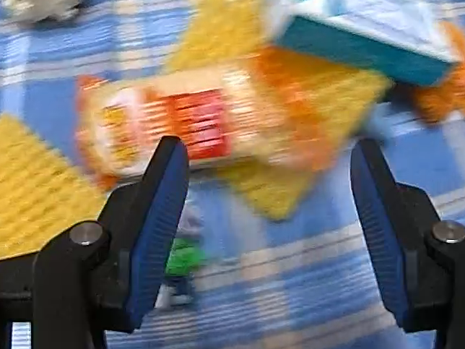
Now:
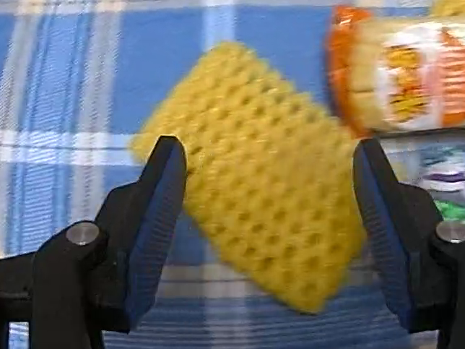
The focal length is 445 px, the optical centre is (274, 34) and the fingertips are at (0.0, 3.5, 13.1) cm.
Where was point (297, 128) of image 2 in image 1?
[49, 178]
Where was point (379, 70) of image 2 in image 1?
[98, 127]
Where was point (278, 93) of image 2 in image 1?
[35, 151]
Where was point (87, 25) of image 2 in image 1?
out of view
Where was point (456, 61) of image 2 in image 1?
[156, 114]
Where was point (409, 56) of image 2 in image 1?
[119, 114]
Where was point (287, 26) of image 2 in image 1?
[57, 95]
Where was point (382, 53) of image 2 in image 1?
[99, 113]
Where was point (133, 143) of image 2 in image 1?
out of view
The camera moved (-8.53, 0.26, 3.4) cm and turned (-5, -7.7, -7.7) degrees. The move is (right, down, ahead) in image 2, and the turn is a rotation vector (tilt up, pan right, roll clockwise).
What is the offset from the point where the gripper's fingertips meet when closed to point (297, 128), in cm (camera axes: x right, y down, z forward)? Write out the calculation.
Match in image 1: (49, 178)
Lens distortion: too large to triangulate
Depth by eye ~ 14.2 cm
Right of the camera = (x - centre x) * depth / focal length = (297 - 274) * 14.2 / 445 = 0.7 cm
Down from the camera = (y - centre y) * depth / focal length = (128 - 34) * 14.2 / 445 = 3.0 cm
From the fingertips = (right, down, depth) - fingertips = (0.7, 3.0, 14.2) - (0.0, 3.5, 13.1) = (0.7, -0.5, 1.1) cm
Between the fingers? maybe
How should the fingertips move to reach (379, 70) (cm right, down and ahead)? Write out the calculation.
Match in image 1: (98, 127)
Lens distortion: too large to triangulate
Depth by eye ~ 14.5 cm
Right of the camera = (x - centre x) * depth / focal length = (379 - 274) * 14.5 / 445 = 3.4 cm
Down from the camera = (y - centre y) * depth / focal length = (70 - 34) * 14.5 / 445 = 1.2 cm
From the fingertips = (right, down, depth) - fingertips = (3.4, 1.2, 14.5) - (0.0, 3.5, 13.1) = (3.4, -2.3, 1.4) cm
Between the fingers? no
